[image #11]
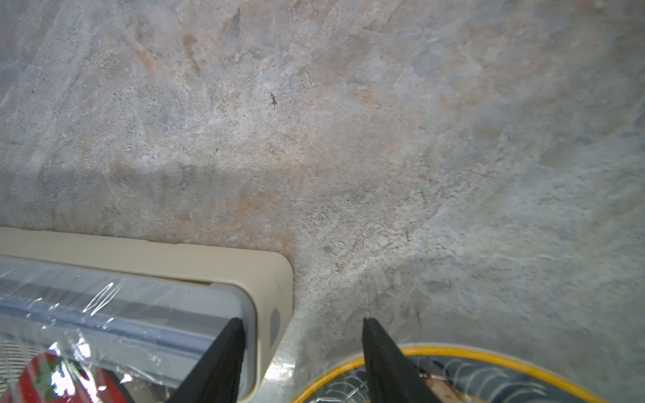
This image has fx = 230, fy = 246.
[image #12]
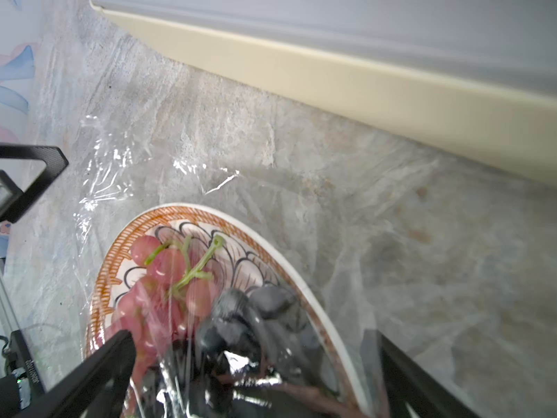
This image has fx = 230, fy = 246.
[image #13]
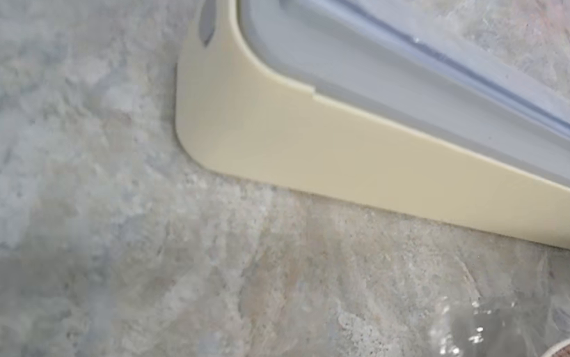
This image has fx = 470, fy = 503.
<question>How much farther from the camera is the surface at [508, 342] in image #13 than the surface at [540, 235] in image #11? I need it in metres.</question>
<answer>0.087 m.</answer>
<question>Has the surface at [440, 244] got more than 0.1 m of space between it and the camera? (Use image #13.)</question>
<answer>Yes.</answer>
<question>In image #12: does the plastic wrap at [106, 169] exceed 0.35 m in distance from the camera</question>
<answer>No.</answer>
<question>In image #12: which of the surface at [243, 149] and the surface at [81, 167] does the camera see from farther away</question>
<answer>The surface at [81, 167].</answer>
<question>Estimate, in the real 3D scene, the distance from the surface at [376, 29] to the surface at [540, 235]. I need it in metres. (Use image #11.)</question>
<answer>0.150 m.</answer>
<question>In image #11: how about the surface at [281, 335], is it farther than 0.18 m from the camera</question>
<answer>No.</answer>
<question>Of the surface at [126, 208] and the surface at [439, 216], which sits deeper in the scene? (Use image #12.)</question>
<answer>The surface at [126, 208].</answer>
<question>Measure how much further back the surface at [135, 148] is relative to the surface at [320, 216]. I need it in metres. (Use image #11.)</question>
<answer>0.038 m.</answer>
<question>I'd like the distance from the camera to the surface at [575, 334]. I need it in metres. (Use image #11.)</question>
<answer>0.124 m.</answer>
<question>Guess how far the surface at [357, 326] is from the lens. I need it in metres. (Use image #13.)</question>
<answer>0.179 m.</answer>
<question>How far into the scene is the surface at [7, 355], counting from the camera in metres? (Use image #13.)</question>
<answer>0.134 m.</answer>
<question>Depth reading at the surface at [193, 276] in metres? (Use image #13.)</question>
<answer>0.161 m.</answer>
